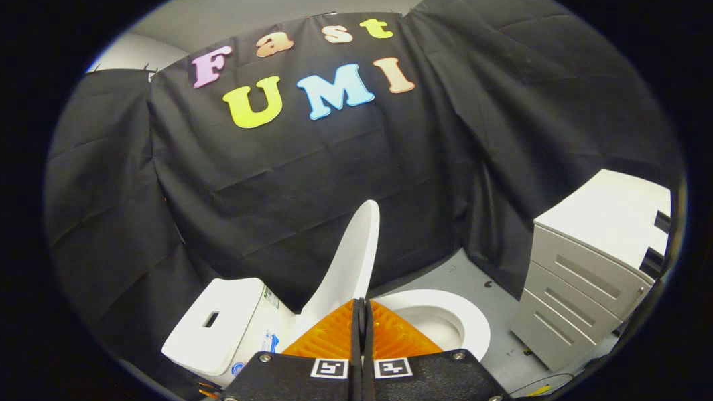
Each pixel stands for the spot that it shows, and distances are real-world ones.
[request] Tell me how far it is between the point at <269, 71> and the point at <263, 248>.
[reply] 110.6 cm
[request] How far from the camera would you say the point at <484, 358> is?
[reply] 46.1 cm
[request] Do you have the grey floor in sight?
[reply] yes
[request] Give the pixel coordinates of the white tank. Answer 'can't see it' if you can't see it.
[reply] <219, 325>
